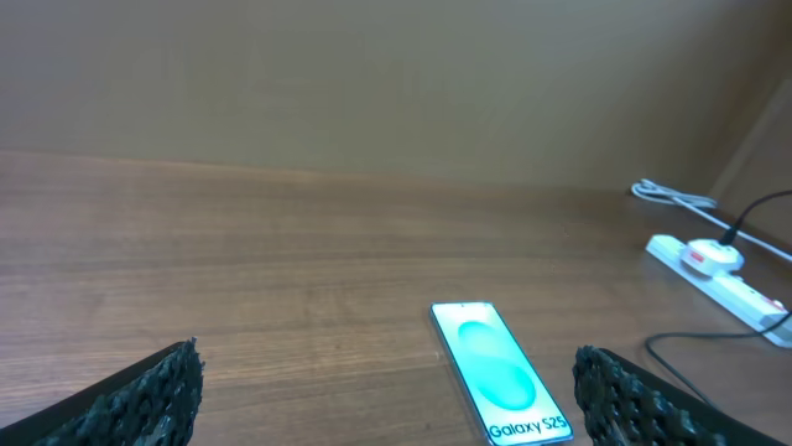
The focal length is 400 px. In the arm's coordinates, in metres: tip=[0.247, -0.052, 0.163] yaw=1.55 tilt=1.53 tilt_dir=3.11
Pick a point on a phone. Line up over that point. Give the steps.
Phone: at (521, 415)
Where the gripper would land: below the image
Gap right in the image ≈ 0.129 m
Gap up in the image ≈ 0.127 m
Image right, in the arm's axes = (cos(yaw), sin(yaw)) = (cos(1.55), sin(1.55)) = (0.021, 1.000)
Image up, in the arm's axes = (-sin(yaw), cos(yaw)) = (-1.000, 0.021)
Move = gap right * image right + gap up * image up = 0.129 * (0.021, 1.000) + 0.127 * (-1.000, 0.021) = (-0.124, 0.132) m
New position = tip + move = (0.247, -0.052) + (-0.124, 0.132) = (0.123, 0.080) m
Distance to move = sqrt((-0.124)^2 + 0.132^2) = 0.181 m
Lined up already (within 0.02 m)? 0.181 >= 0.02, so no
